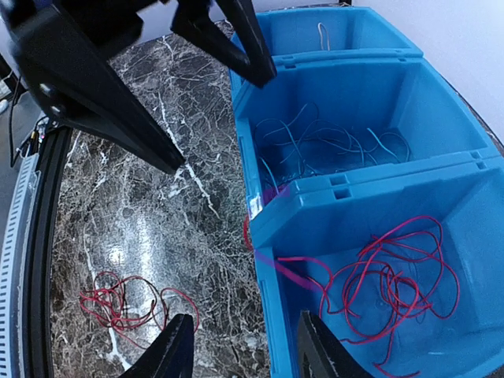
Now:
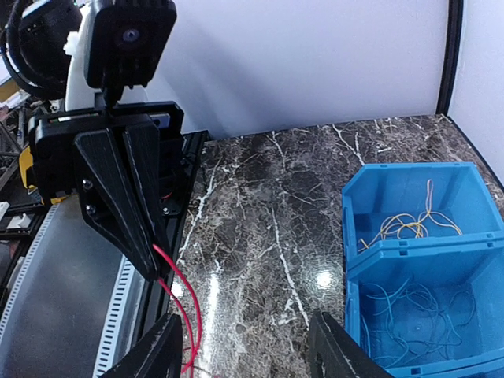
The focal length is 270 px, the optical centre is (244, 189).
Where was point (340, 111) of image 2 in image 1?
hidden
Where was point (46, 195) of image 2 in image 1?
moved
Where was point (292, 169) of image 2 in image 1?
[180, 58]
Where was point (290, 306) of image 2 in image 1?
[180, 175]
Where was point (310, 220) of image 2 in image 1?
[199, 93]
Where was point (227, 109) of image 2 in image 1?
hidden
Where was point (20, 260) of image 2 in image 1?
out of view
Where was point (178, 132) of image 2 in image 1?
moved
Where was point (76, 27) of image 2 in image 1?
out of view
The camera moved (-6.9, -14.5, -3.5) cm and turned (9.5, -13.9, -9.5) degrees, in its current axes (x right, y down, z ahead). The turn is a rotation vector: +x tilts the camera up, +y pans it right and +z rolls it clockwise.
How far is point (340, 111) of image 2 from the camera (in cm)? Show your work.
In image 1: hidden, so can't triangulate
Depth by eye ≈ 69.9 cm
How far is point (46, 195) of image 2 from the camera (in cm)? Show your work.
In image 1: it moved, so can't triangulate
Depth by eye ≈ 13.6 cm
